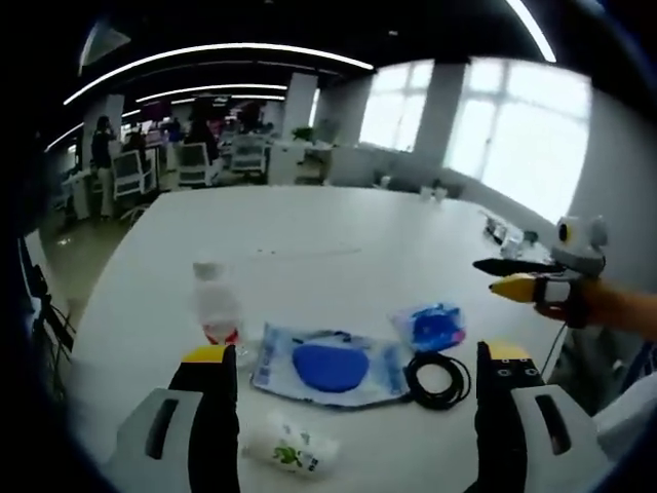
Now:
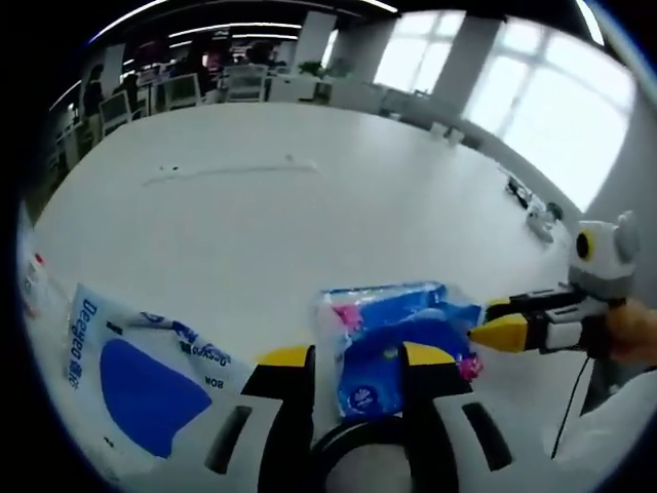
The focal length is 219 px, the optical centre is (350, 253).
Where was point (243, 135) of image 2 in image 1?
[302, 224]
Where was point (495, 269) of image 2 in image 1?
[472, 293]
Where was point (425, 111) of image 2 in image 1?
[411, 167]
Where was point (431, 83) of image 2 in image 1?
[412, 138]
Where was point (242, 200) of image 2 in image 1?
[336, 274]
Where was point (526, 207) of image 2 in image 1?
[500, 244]
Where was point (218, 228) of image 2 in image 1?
[332, 290]
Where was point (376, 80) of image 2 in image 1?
[361, 139]
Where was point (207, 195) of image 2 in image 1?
[313, 271]
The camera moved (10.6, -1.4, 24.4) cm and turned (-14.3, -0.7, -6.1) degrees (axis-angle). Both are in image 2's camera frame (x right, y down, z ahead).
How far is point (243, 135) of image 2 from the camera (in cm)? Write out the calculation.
Match in image 1: (302, 224)
Lens distortion: too large to triangulate
Depth by eye ≈ 37.1 cm
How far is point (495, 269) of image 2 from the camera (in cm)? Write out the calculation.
Match in image 1: (472, 293)
Lens distortion: too large to triangulate
Depth by eye ≈ 27.8 cm
